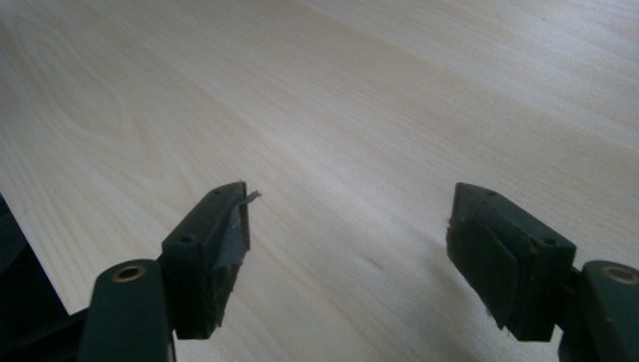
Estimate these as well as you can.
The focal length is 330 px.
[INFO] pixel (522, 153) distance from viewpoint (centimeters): 13.4
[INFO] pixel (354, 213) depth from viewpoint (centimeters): 13.4
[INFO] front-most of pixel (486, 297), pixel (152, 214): pixel (486, 297)
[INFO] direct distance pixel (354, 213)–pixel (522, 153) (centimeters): 7.3
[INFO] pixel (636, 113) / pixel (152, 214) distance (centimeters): 21.1
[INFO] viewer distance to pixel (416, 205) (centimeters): 13.2
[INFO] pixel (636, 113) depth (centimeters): 13.4
